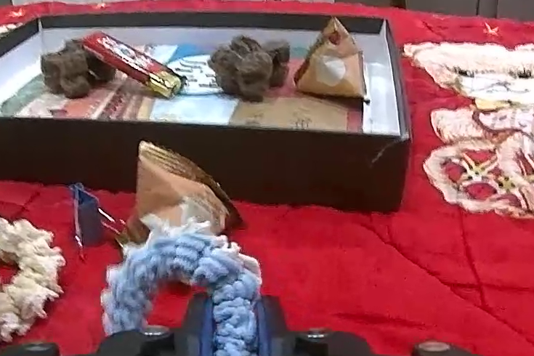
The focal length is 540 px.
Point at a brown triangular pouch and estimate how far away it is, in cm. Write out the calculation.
Location: (330, 70)
Opposite edges: (329, 95), (338, 20)
Apparent size = sqrt((338 - 329)^2 + (95 - 20)^2) = 76 px
True size ≈ 5.0 cm
Depth = focal length * true size / apparent size = 540 * 5.0 / 76 = 35.5 cm
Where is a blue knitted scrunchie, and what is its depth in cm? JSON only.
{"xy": [176, 253], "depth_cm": 15.2}
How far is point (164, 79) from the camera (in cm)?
37.2
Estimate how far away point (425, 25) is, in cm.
53.6
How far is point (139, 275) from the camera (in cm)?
15.2
